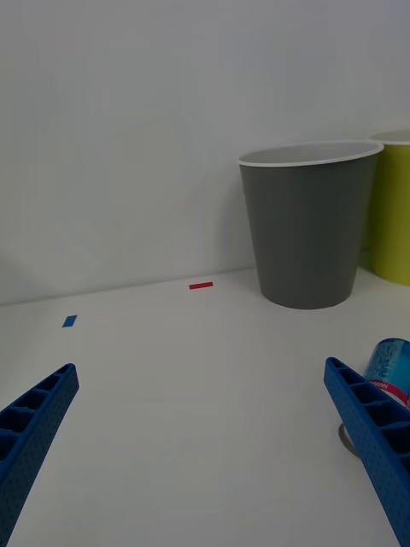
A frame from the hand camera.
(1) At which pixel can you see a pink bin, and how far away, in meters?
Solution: not in this picture
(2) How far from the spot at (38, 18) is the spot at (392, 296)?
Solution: 0.684 m
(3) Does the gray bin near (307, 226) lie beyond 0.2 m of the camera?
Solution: yep
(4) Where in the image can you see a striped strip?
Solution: not in frame
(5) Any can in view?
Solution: yep
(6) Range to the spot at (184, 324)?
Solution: 0.540 m
